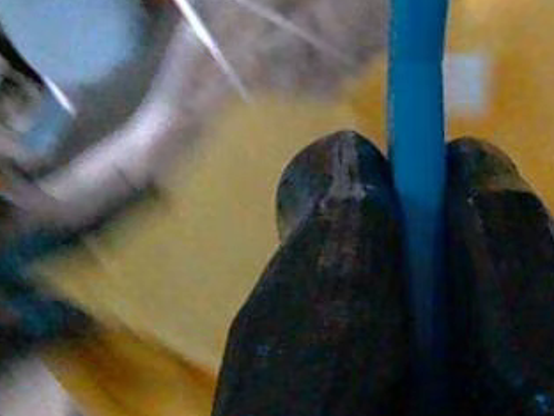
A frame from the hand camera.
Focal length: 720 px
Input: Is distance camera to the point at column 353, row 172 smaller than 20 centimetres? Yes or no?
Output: Yes.
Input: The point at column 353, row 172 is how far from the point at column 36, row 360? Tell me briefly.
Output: Looks like 13.1 centimetres.
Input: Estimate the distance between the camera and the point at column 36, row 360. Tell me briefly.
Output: Looks like 18.6 centimetres.
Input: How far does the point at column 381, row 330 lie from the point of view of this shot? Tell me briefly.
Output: Roughly 6.2 centimetres from the viewpoint.
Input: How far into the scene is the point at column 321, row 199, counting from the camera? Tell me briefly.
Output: 7.8 centimetres or so.
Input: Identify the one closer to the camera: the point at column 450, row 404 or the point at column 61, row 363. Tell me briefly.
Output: the point at column 450, row 404
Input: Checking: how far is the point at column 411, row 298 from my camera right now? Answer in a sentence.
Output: It's about 7.3 centimetres away.
